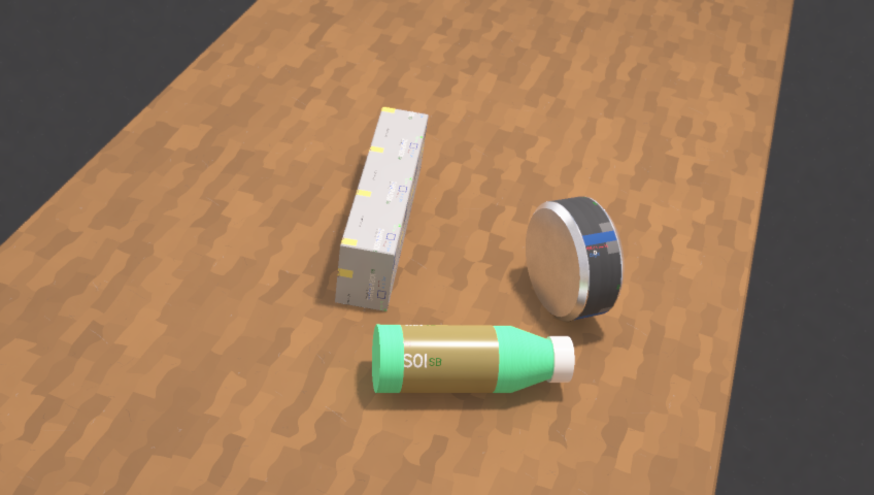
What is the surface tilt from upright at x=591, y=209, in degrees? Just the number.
89
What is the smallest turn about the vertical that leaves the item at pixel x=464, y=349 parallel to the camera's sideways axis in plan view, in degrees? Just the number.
7
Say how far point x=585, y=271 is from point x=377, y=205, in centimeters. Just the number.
15.5
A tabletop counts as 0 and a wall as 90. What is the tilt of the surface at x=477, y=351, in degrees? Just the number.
32
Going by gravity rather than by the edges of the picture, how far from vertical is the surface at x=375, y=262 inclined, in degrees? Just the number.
0
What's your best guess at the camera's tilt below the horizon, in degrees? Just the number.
38
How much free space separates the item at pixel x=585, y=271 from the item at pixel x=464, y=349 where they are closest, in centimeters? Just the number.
2.8
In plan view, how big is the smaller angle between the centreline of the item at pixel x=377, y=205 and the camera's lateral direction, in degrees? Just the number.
83
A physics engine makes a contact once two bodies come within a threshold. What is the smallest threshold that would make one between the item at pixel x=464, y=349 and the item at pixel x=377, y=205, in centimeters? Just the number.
4.7
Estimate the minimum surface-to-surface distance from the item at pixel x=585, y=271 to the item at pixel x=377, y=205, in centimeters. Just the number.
8.8
